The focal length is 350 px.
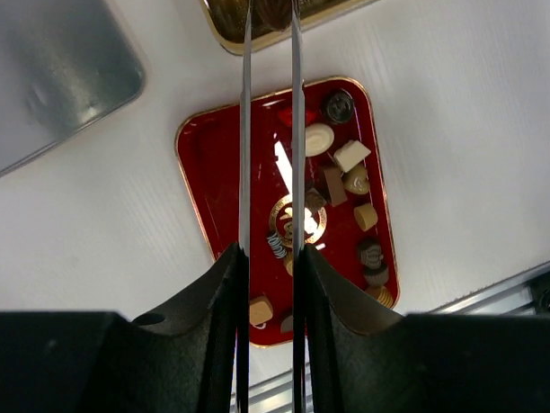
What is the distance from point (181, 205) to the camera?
1.074 feet

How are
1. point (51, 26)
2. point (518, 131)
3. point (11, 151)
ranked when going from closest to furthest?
point (51, 26)
point (11, 151)
point (518, 131)

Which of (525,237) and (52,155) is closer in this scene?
(52,155)

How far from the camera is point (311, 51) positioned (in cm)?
29.4

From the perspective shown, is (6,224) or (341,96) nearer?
(341,96)

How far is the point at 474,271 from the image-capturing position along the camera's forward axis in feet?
1.22

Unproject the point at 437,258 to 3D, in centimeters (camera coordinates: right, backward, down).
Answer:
(16.9, -36.4, 5.4)

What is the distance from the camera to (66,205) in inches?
12.59

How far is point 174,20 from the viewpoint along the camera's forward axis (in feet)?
0.92

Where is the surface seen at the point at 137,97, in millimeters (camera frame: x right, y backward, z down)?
(-115, -293, -90)

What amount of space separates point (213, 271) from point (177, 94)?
8.98 inches

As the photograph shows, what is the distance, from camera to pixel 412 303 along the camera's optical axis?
0.38 m

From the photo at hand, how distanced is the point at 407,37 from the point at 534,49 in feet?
0.38

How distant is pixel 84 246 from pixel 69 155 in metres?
0.09

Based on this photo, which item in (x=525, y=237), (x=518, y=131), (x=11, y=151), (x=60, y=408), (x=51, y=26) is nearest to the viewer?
(x=60, y=408)

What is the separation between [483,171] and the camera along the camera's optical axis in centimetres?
33.7

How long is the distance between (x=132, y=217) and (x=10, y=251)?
0.12 meters

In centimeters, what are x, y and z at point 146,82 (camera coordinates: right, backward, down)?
(-10.6, -29.2, -10.3)

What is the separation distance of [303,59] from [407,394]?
29.5 cm

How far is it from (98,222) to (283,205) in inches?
6.79

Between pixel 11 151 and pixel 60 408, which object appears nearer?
pixel 60 408

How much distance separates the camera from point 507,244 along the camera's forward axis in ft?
1.20

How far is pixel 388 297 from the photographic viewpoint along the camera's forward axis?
0.35 metres
